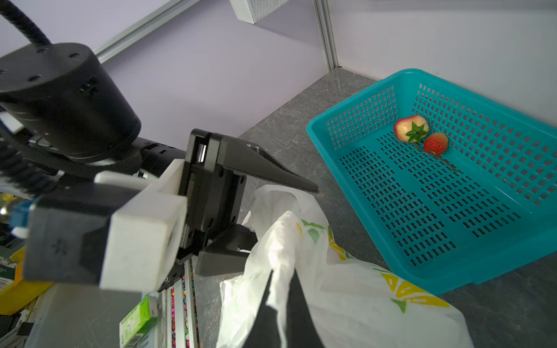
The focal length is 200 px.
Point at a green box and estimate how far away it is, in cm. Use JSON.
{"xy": [138, 322], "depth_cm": 40.1}
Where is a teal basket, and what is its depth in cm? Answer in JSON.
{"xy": [455, 228], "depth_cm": 31.0}
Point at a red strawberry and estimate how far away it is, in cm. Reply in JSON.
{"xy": [436, 144], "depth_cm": 37.5}
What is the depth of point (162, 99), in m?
0.603
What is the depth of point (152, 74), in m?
0.565
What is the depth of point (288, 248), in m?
0.087
